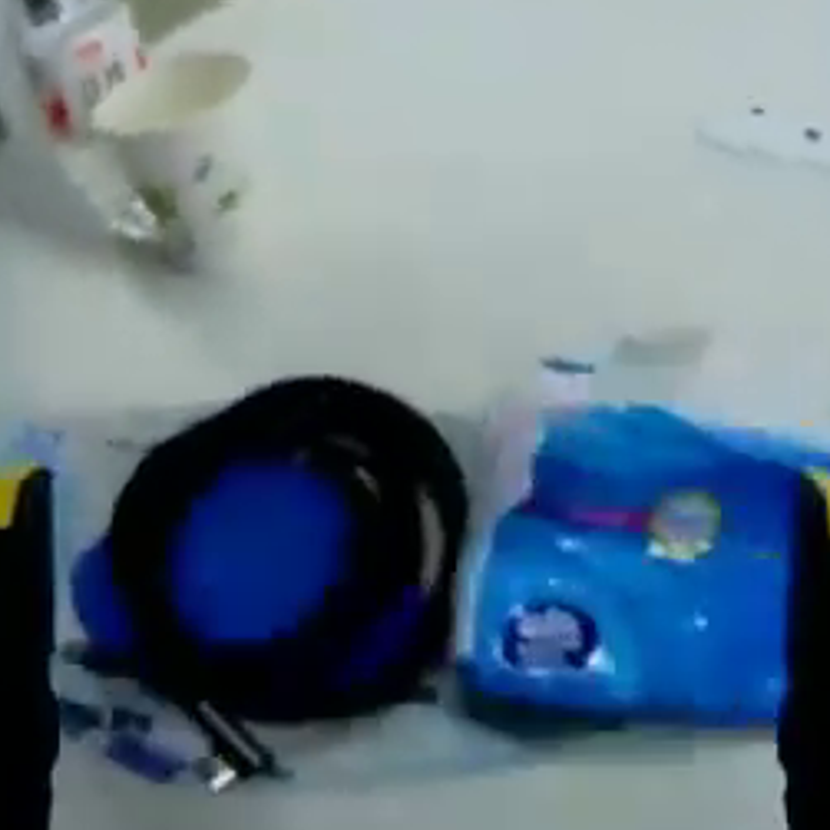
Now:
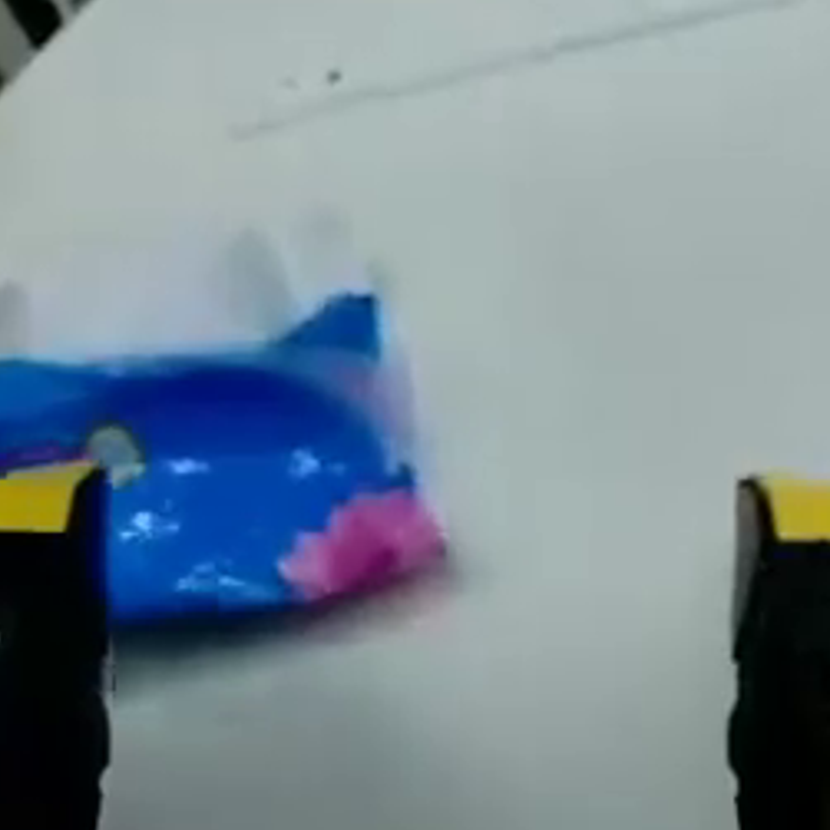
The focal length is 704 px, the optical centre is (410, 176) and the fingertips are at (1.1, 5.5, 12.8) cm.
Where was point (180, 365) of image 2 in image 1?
[801, 460]
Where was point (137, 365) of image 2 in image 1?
[765, 448]
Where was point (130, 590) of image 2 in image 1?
[704, 680]
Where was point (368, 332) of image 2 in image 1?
out of view
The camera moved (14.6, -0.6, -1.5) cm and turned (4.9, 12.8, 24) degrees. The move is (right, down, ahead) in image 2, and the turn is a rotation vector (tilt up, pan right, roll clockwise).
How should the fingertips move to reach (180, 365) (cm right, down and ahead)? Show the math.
Match in image 1: (801, 460)
Lens distortion: too large to triangulate
Estimated depth ≈ 17.3 cm
Right of the camera ≈ -6.1 cm
Down from the camera ≈ 5.0 cm
From the fingertips = (right, down, depth) - fingertips = (-6.1, 5.0, 17.3) - (1.1, 5.5, 12.8) = (-7.2, -0.5, 4.5) cm
Would closing now pinch that exact spot? no
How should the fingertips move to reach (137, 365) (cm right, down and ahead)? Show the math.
Match in image 1: (765, 448)
Lens distortion: too large to triangulate
Estimated depth ≈ 17.2 cm
Right of the camera ≈ -7.3 cm
Down from the camera ≈ 5.0 cm
From the fingertips = (right, down, depth) - fingertips = (-7.3, 5.0, 17.2) - (1.1, 5.5, 12.8) = (-8.4, -0.5, 4.4) cm
Would closing now pinch that exact spot? no
